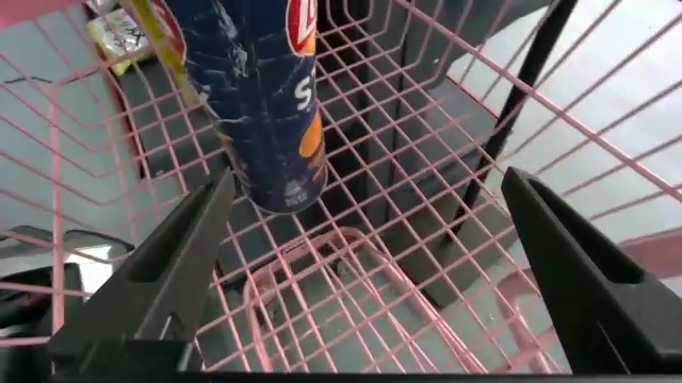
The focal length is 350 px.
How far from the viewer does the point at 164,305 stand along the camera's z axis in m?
0.077

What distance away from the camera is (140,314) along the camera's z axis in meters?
0.072

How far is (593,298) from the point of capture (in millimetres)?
81

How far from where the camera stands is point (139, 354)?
6.2 centimetres

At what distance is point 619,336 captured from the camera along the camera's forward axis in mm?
72

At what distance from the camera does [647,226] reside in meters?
0.906
